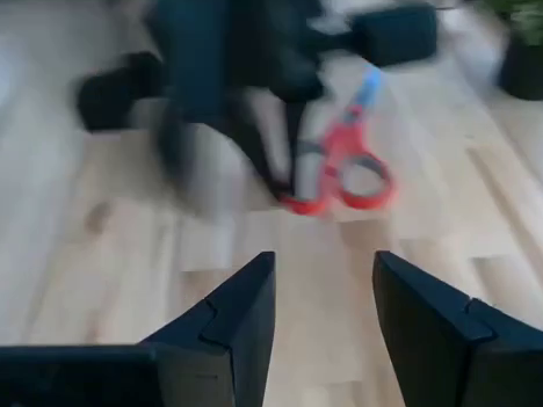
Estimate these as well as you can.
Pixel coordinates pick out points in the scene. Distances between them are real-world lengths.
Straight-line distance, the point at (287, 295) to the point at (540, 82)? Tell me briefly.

Around 32.9 centimetres.

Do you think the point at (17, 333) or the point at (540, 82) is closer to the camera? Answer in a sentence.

The point at (17, 333) is closer.

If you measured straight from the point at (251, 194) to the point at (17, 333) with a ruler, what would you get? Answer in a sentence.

It comes to 18.8 centimetres.

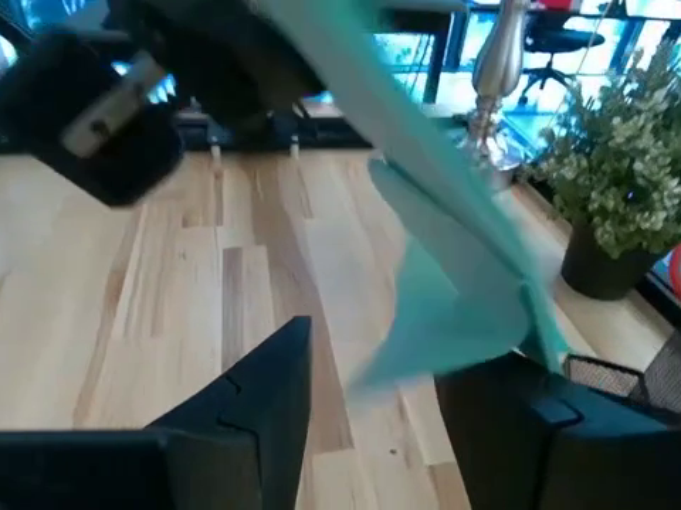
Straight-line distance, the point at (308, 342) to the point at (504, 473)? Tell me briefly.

Around 4.2 centimetres.

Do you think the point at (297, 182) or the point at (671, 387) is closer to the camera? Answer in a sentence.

The point at (671, 387) is closer.

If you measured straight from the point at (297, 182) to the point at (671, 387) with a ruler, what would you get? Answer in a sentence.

It comes to 42.6 centimetres.

